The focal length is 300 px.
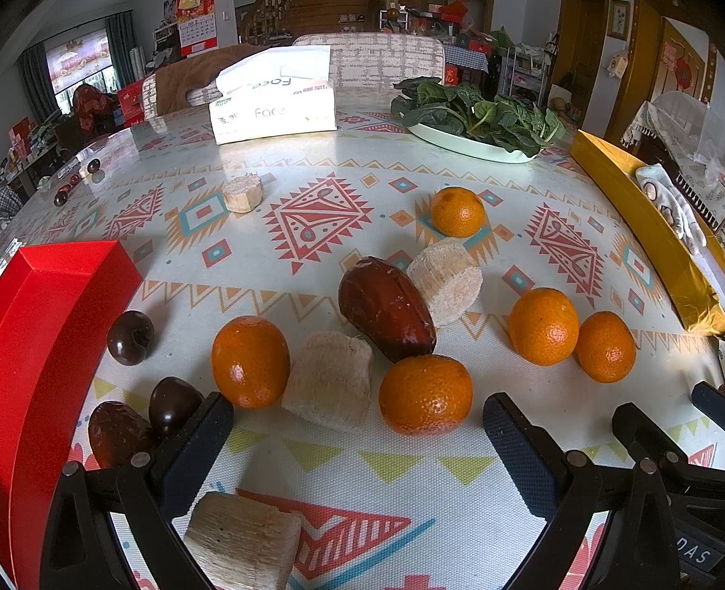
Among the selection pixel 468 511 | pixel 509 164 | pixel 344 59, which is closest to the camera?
pixel 468 511

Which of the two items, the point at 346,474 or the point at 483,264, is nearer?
the point at 346,474

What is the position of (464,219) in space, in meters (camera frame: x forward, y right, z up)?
(0.153, 0.056, 0.042)

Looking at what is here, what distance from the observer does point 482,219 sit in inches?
6.17

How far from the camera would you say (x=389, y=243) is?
0.17 metres

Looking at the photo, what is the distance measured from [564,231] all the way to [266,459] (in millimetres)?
240

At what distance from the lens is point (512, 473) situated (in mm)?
75

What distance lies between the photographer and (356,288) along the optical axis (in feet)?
0.37

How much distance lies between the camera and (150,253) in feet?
0.55

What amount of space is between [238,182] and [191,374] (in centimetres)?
13.4

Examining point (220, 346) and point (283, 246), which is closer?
point (220, 346)

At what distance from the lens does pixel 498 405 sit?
9.1cm

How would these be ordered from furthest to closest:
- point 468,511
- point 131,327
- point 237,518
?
point 131,327 > point 468,511 > point 237,518

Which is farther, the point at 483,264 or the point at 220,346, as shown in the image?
the point at 483,264

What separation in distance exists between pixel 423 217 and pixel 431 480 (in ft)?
0.50

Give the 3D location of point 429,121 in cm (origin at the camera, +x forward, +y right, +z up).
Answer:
(24.9, 6.6, 17.0)

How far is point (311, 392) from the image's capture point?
88 millimetres

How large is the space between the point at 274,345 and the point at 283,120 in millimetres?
264

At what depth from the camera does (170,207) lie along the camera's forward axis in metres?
0.20

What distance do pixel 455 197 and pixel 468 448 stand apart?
0.13m

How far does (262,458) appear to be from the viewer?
0.310 ft

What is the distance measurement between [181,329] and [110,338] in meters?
0.04

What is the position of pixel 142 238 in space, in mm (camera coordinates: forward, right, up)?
(178, -168, 46)
